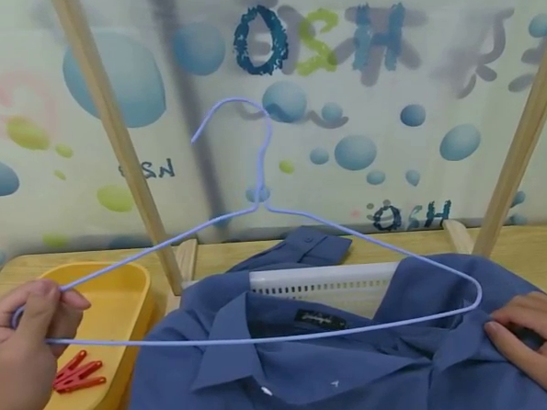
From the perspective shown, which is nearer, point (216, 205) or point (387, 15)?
point (387, 15)

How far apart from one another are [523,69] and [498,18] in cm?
8.3

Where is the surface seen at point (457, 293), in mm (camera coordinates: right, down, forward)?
(205, 110, 474)

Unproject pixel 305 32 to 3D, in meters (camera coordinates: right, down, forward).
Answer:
(0.038, -0.227, 0.529)

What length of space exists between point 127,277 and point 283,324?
22.9 centimetres

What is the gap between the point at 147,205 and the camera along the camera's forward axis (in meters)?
0.502

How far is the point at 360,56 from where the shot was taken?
0.540 meters

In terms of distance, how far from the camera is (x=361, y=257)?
25.72 inches

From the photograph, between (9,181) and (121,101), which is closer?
(121,101)

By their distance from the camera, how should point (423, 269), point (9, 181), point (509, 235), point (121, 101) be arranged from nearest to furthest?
point (423, 269)
point (121, 101)
point (9, 181)
point (509, 235)

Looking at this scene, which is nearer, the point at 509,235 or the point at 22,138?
the point at 22,138

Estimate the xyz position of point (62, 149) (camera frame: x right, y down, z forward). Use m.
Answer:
(-0.287, -0.083, 0.608)

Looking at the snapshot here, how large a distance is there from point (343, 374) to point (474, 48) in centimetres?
43.7

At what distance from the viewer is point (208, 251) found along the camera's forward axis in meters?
0.696

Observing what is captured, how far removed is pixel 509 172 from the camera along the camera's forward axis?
0.489 m

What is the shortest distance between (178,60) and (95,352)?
0.406 meters

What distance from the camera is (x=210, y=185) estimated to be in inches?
25.10

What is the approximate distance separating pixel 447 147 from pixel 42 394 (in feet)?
1.874

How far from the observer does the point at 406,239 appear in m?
0.708

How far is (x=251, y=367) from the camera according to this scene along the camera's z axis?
0.391 metres

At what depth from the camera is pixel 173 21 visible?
18.89 inches

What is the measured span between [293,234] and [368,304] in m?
0.217

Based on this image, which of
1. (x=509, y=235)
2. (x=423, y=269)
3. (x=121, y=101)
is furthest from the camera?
(x=509, y=235)
